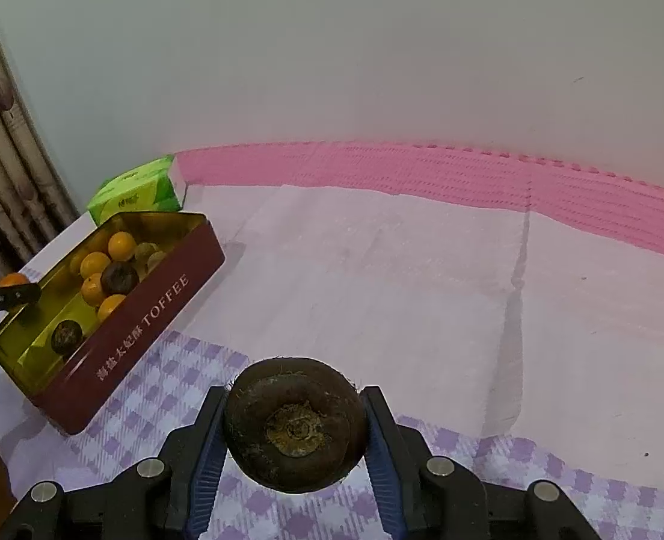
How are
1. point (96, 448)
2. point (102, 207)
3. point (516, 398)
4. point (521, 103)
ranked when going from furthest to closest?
point (102, 207) → point (521, 103) → point (96, 448) → point (516, 398)

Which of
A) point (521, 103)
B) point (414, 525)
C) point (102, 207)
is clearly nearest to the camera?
point (414, 525)

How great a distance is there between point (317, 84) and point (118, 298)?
408 mm

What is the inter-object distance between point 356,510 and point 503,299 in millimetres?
183

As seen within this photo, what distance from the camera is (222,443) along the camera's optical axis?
3.62 inches

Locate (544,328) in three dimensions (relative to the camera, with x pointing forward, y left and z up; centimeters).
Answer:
(22.7, -15.0, -3.7)

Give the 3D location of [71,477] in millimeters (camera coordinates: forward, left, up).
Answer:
(190, 189, -149)

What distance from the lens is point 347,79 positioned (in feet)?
1.588

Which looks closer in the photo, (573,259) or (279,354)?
(279,354)

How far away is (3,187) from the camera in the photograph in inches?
33.41

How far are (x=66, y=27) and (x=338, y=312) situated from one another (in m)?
0.926

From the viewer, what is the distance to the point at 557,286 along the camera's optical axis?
10.18 inches

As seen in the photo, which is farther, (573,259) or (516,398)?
(573,259)

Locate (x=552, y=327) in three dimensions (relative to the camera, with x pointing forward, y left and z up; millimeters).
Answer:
(228, -157, -36)

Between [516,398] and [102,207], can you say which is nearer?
[516,398]

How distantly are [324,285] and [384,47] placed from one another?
1.127 feet

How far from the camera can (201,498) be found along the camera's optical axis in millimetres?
69

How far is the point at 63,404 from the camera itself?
0.209 meters

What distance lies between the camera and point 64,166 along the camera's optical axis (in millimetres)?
974

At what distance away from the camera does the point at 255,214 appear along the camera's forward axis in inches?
16.77

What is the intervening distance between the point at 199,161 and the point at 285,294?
44.5cm

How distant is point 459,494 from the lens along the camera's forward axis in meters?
0.063

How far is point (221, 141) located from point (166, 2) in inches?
11.83
